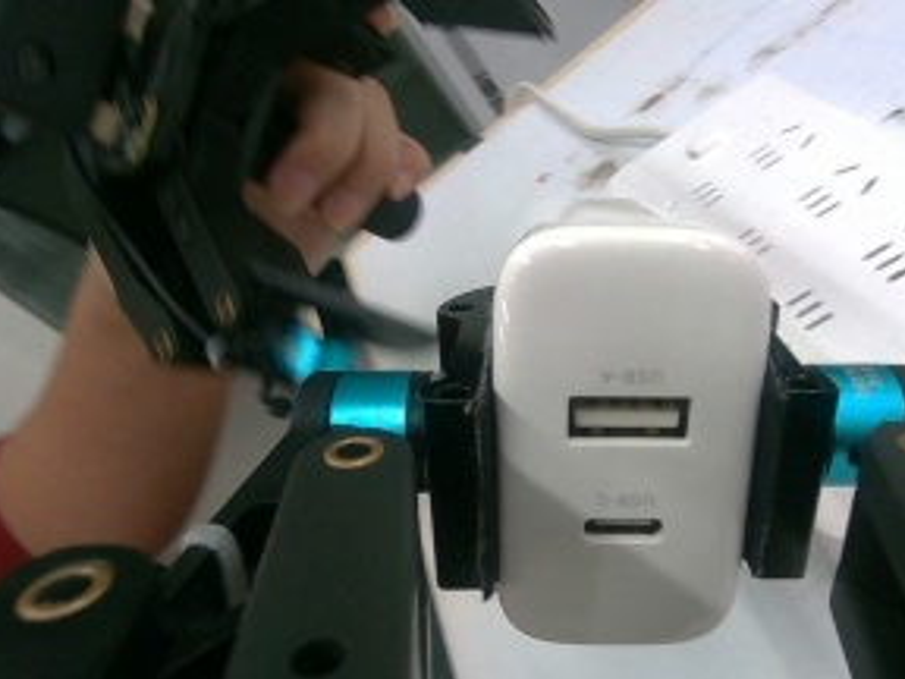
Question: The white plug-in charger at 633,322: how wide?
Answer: 34 mm

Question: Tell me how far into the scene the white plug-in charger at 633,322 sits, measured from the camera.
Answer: 85 mm

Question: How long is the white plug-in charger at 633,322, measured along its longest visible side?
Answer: 59 mm

